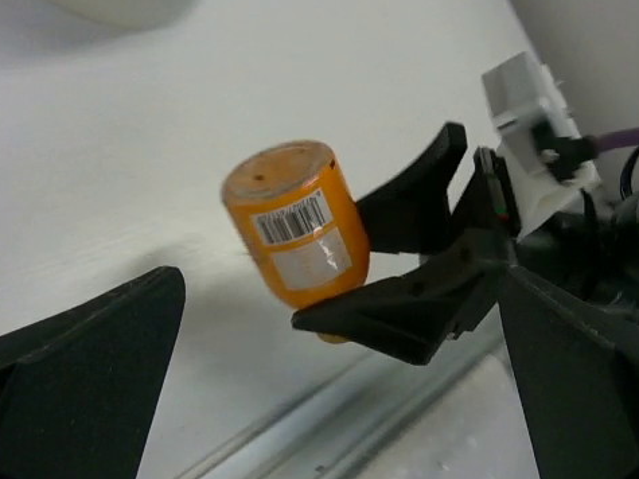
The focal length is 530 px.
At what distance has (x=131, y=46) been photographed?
0.413 meters

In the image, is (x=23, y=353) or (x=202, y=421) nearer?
(x=23, y=353)

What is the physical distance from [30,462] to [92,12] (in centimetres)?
39.5

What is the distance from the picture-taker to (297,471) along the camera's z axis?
404 mm

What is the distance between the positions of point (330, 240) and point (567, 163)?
0.376ft

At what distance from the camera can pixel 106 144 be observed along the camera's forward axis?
387 mm

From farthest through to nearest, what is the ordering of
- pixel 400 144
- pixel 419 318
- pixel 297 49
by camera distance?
pixel 400 144, pixel 297 49, pixel 419 318

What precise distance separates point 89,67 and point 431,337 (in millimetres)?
312

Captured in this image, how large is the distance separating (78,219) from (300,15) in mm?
287

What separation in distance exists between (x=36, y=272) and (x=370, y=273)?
261 mm

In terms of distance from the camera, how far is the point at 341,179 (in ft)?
0.875

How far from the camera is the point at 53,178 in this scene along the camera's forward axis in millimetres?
364

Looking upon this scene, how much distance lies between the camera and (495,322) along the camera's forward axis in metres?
0.543

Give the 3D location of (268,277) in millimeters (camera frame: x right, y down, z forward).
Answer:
(-26, 19, 272)

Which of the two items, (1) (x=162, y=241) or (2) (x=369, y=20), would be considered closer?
(1) (x=162, y=241)

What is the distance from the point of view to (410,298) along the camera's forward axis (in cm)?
25.2

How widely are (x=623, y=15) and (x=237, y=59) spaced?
535mm

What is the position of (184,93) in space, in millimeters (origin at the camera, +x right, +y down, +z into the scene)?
(-108, -117, 427)

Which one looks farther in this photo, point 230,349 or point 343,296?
point 230,349

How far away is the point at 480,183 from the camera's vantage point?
0.872 feet

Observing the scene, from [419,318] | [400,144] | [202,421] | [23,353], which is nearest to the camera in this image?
[23,353]

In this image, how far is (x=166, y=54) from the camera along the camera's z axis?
0.426m

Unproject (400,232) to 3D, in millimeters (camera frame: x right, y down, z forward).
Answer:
(49, -4, 315)
